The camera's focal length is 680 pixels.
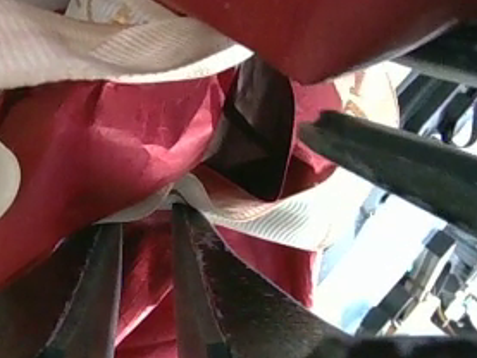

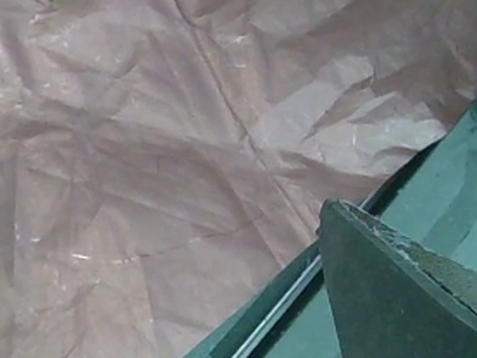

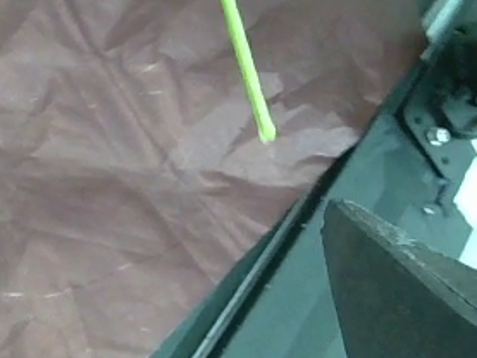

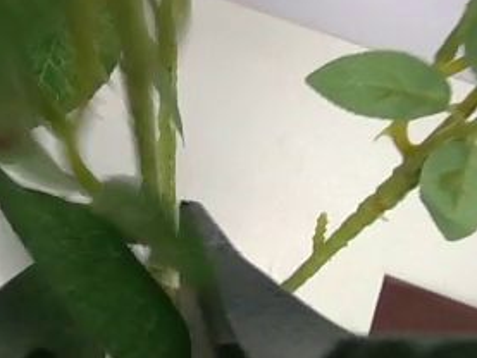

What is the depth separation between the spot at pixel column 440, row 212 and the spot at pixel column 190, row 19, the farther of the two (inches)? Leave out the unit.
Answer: 16.3
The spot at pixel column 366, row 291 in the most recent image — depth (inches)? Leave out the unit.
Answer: 20.7
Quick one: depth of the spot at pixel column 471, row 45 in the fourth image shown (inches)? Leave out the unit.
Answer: 5.9
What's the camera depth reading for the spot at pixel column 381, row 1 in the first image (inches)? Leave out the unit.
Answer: 2.5
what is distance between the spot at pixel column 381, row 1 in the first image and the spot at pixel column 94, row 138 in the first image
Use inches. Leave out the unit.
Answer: 2.3
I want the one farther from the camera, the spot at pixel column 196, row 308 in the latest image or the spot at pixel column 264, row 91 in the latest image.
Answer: spot at pixel column 264, row 91 in the latest image
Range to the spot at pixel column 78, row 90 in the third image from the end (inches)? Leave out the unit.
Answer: 12.1
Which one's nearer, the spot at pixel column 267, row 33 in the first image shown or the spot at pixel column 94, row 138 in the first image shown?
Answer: spot at pixel column 267, row 33 in the first image shown
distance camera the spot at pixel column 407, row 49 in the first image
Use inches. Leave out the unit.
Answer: 2.9
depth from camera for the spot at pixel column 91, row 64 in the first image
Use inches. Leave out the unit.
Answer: 3.1
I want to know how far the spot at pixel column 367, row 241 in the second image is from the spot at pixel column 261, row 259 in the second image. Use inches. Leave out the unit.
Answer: 9.8
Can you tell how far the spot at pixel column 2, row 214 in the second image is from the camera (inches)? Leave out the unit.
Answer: 11.4
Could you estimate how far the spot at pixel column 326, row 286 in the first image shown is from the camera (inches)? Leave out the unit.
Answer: 19.6
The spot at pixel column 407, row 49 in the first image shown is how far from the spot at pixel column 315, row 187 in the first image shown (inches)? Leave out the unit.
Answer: 2.6
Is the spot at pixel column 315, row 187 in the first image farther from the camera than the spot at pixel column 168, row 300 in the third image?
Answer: Nope
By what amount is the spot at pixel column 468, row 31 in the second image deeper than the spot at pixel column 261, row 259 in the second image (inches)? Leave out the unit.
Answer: 3.6
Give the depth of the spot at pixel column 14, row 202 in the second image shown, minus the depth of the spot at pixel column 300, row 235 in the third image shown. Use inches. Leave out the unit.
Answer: -5.6
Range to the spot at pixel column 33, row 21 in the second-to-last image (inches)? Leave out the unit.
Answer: 12.9
